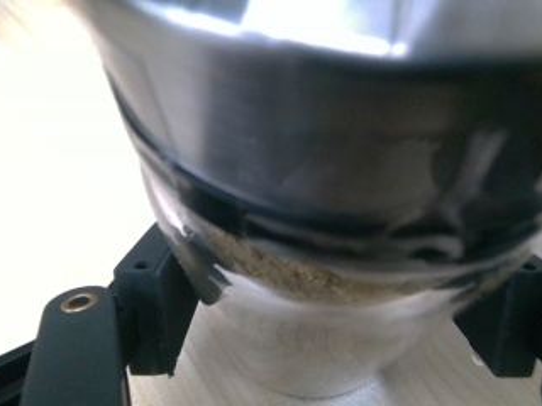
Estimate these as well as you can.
(1) Compute the depth of the point at [124, 164] in camera coordinates.
A: 62.8 cm
B: 14.8 cm
C: 38.8 cm
D: 24.0 cm
Solution: B
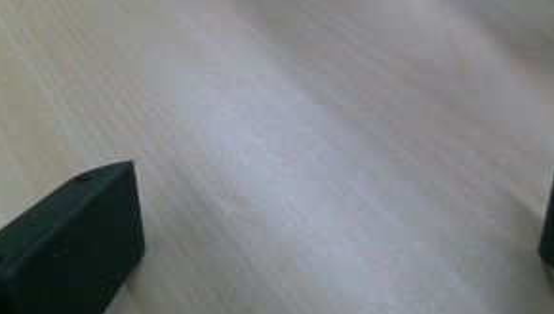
(2) Compute the depth of the point at [448, 303] in camera coordinates.
A: 2.4 cm
B: 5.0 cm
C: 1.1 cm
D: 10.5 cm
Solution: D
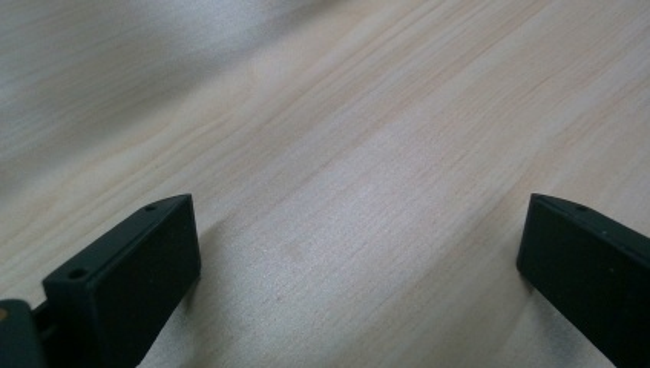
(3) Compute the depth of the point at [26, 69] in camera coordinates.
A: 17.0 cm
B: 11.5 cm
C: 25.2 cm
D: 37.2 cm
Solution: A
